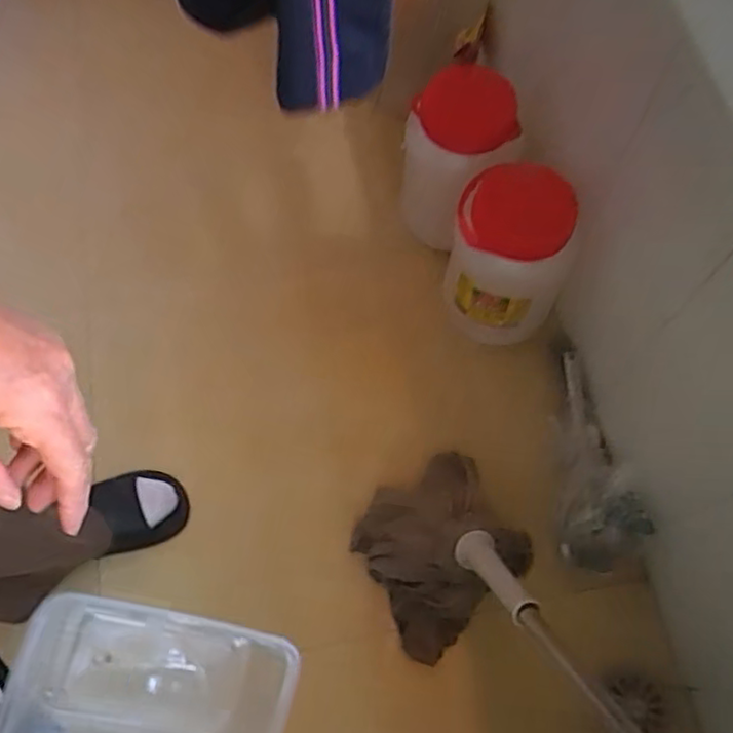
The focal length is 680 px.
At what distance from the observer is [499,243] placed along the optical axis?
0.93 meters

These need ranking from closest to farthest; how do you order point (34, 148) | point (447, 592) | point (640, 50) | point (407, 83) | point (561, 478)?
point (640, 50) → point (447, 592) → point (561, 478) → point (407, 83) → point (34, 148)

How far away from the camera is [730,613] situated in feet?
3.02

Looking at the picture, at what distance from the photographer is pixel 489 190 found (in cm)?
94.7

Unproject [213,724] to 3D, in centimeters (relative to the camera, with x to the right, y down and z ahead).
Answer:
(-11.2, 26.2, 49.7)

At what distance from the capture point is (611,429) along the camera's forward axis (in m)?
1.09

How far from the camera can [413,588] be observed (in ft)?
3.01

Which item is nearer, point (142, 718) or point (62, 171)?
point (142, 718)

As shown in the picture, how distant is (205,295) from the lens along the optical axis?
2258 mm

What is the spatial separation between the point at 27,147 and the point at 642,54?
1.82 metres

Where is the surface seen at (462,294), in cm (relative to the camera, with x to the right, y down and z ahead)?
(14.3, -10.8, 101.5)

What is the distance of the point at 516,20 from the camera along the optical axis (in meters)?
1.10

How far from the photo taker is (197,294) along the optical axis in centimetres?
226.3

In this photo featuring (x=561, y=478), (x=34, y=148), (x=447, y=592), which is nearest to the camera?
(x=447, y=592)

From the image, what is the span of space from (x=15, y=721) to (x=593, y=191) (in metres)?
0.91

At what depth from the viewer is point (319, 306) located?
225.6 cm

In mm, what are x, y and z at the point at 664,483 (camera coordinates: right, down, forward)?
(464, 181, 1058)

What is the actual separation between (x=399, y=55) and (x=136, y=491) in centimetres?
97.1

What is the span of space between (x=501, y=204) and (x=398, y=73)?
2.043 feet

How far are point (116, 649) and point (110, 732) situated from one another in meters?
0.06

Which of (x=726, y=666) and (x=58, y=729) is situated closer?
(x=58, y=729)

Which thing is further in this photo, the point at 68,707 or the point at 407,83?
the point at 407,83

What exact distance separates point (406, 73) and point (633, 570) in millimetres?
1041
